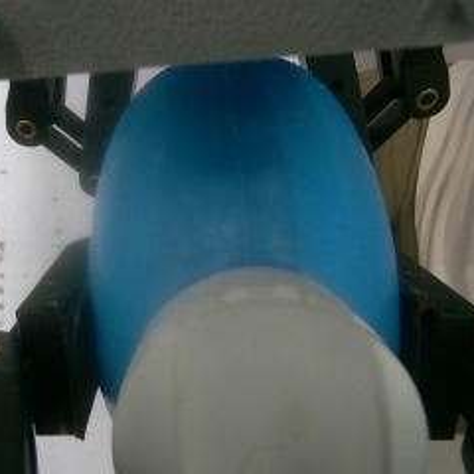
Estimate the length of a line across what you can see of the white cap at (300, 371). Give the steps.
Actual size ≈ 3.5 cm
Edges: (129, 371), (405, 371)
Size in the image = 405 - 129 = 276 px
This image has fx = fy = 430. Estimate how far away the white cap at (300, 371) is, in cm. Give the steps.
Distance from the camera = focal length · actual size / size in the image = 430 · 3.5 / 276 = 5.5 cm
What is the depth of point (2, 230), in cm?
30.6
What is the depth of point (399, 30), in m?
0.043
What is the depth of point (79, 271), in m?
0.086
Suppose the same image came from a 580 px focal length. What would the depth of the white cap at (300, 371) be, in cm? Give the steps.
Distance from the camera = focal length · actual size / size in the image = 580 · 3.5 / 276 = 7.4 cm
